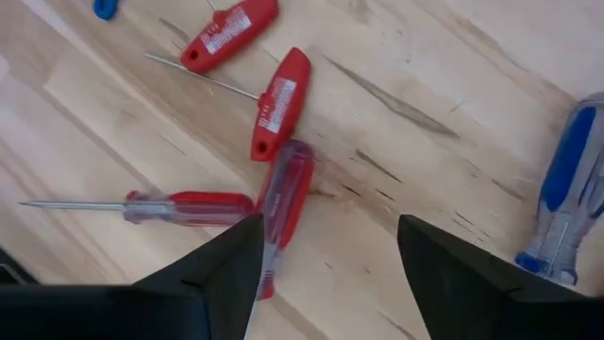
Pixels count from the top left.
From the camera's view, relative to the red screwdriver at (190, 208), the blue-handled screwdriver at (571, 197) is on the right.
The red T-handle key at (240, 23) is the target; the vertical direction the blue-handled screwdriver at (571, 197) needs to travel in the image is up.
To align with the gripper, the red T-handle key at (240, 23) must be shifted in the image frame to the right.
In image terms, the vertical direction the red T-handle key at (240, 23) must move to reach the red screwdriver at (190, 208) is down.
